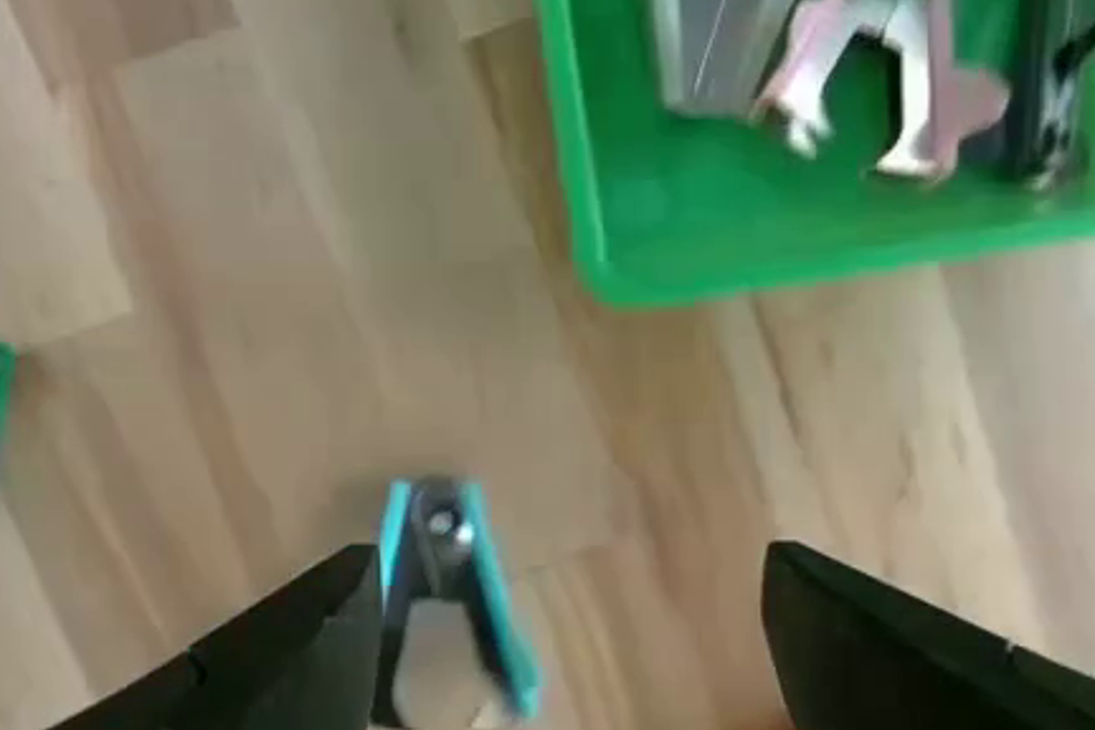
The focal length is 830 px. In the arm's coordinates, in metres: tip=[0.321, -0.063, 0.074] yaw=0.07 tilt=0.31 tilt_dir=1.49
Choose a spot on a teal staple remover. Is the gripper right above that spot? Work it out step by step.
Teal staple remover: at (449, 599)
Spot straight below the gripper: (532, 492)
Error right in the image ≈ -0.019 m
Error up in the image ≈ -0.022 m
Image right, in the arm's axes = (cos(yaw), sin(yaw)) = (cos(0.07), sin(0.07)) = (0.998, 0.070)
Image up, in the arm's axes = (-sin(yaw), cos(yaw)) = (-0.070, 0.998)
Move = error right * image right + error up * image up = -0.019 * (0.998, 0.070) + (-0.022) * (-0.070, 0.998) = (-0.017, -0.023) m
Target = tip + move = (0.321, -0.063) + (-0.017, -0.023) = (0.304, -0.086) m
Distance to move = sqrt((-0.017)^2 + (-0.023)^2) = 0.029 m
Lined up (within 0.02 m)? 0.029 >= 0.02, so no
